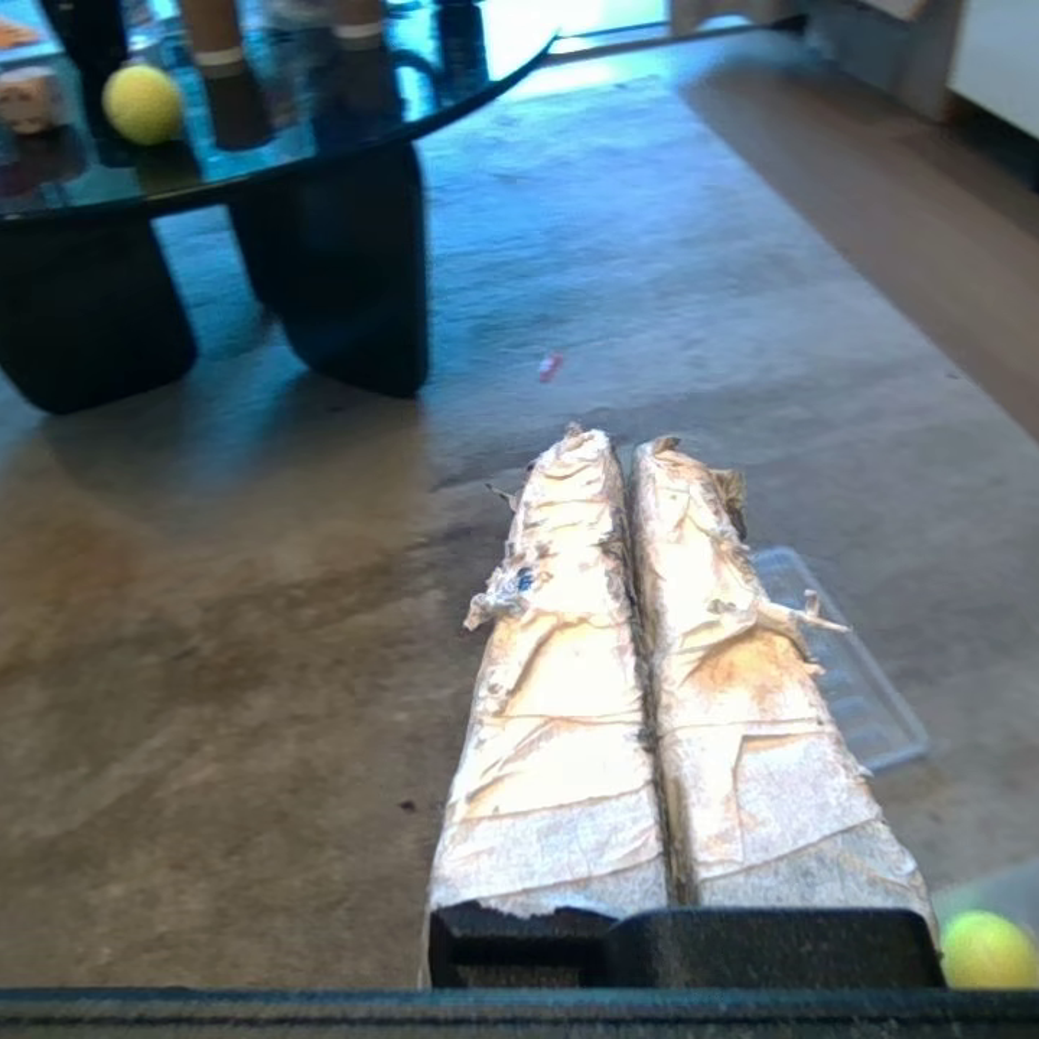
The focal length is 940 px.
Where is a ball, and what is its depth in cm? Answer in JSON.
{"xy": [143, 104], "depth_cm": 82.6}
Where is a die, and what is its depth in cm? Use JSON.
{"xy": [28, 100], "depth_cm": 89.1}
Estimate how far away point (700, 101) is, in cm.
201.6
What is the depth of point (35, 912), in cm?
80.0
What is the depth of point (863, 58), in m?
2.019
